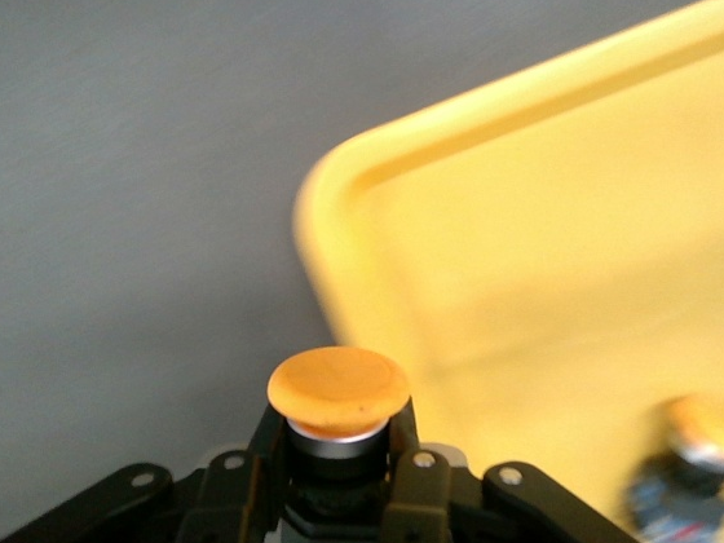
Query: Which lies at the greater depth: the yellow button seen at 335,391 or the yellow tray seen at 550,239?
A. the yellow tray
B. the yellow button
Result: A
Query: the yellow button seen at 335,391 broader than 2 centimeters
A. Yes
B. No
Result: A
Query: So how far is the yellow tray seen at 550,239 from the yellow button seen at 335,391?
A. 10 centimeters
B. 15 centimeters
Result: B
